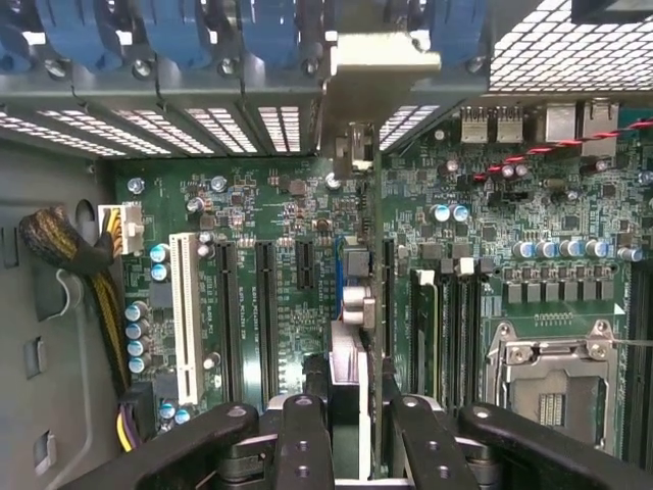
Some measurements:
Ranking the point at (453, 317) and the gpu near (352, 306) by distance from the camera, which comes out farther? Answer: point at (453, 317)
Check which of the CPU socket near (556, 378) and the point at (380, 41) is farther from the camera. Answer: CPU socket near (556, 378)
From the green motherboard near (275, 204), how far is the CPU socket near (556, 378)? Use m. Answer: 0.181
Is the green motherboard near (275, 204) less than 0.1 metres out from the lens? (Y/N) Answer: N.
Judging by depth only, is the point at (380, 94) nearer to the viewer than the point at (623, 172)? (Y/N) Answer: Y.
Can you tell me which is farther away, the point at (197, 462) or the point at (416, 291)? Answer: point at (416, 291)
